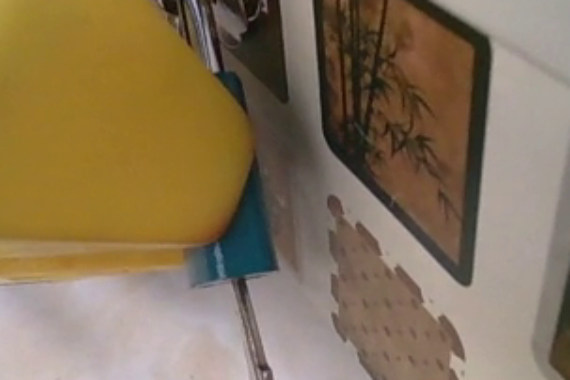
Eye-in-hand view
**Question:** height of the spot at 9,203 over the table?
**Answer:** ~0.11 m

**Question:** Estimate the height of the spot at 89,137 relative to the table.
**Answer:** ~0.11 m

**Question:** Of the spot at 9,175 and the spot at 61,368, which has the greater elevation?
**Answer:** the spot at 9,175

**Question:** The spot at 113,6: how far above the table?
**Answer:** ~0.12 m

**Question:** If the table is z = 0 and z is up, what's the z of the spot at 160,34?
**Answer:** ~0.11 m

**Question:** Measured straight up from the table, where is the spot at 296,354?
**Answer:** ~0.00 m

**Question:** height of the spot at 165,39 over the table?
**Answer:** ~0.11 m

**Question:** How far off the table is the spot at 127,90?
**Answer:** ~0.11 m

